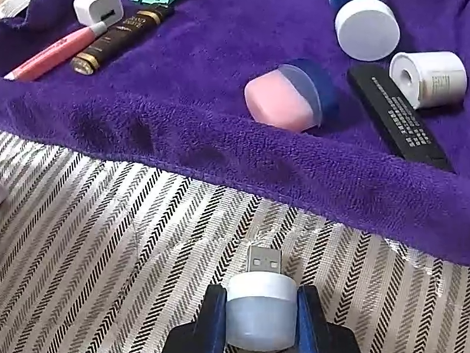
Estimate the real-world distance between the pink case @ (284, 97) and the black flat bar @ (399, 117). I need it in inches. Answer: 2.1 inches or so.
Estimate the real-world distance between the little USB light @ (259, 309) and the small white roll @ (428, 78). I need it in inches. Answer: 5.1 inches or so.
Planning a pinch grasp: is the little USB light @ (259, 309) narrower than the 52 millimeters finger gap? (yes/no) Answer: yes
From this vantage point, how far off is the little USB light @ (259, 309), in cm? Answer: That's 10.4 centimeters.
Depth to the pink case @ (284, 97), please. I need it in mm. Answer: Estimated at 152 millimeters.
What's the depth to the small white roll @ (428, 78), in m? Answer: About 0.151 meters.
